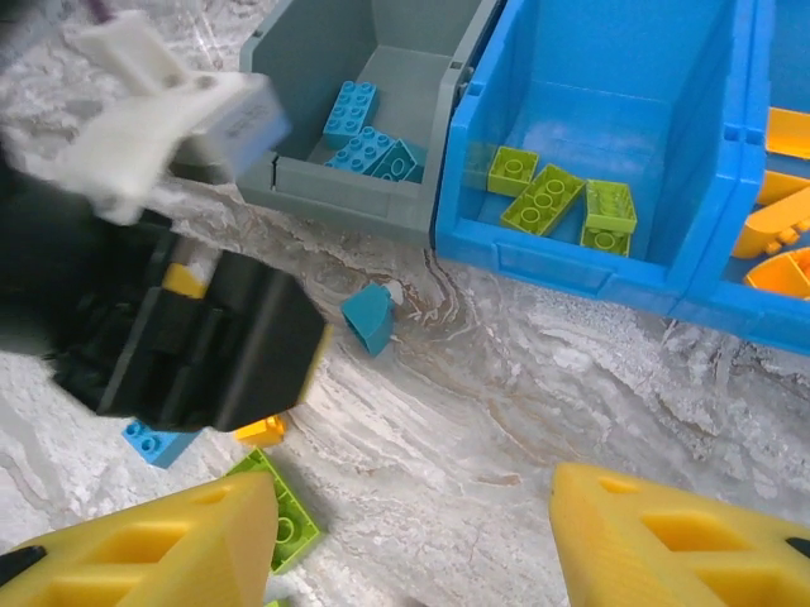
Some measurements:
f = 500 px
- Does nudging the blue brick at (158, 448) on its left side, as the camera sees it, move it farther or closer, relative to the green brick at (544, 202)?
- Closer.
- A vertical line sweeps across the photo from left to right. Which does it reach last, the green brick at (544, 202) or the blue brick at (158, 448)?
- The green brick.
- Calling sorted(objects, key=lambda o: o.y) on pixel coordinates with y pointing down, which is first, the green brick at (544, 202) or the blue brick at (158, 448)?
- The green brick.
